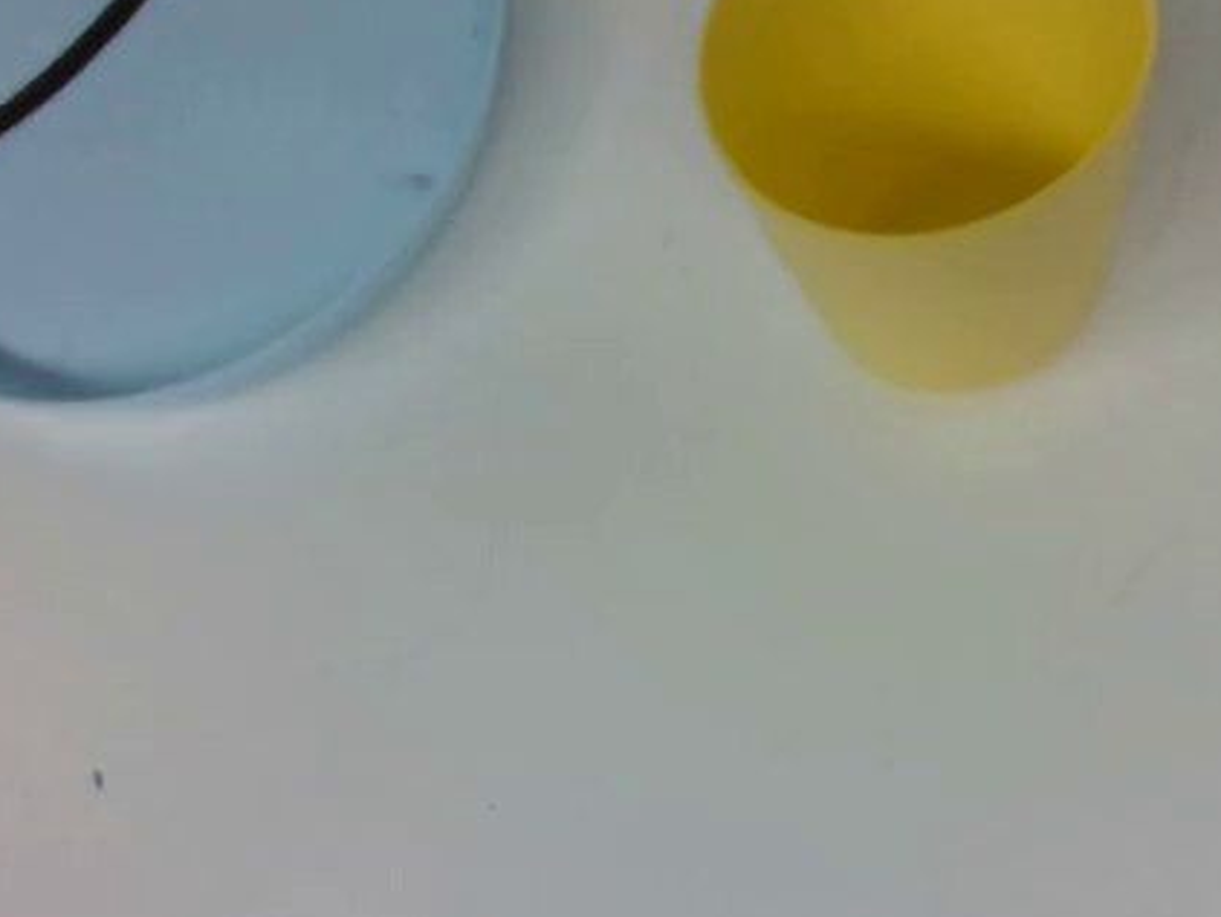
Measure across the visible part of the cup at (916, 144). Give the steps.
Actual size: about 7.1 cm
Endpoints: (716, 144), (1132, 144)
Size in pixels = 1132 - 716 = 416 px
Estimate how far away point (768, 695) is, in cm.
35.6
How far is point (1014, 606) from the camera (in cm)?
34.9
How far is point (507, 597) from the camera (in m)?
0.376
